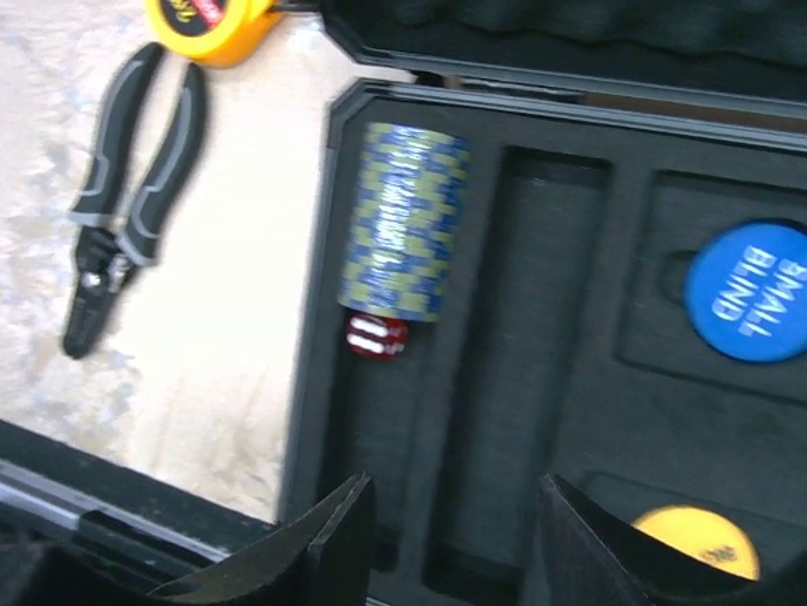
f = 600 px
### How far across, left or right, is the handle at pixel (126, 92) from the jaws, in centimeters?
16.8 centimetres left

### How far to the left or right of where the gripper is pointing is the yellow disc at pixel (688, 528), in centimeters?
8.7 centimetres right

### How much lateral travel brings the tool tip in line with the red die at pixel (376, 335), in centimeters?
3.2 centimetres left

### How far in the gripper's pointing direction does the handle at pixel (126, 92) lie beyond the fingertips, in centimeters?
22.4 centimetres

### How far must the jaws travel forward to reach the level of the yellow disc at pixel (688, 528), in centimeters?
3.3 centimetres

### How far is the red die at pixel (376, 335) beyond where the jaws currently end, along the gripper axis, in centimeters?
9.4 centimetres

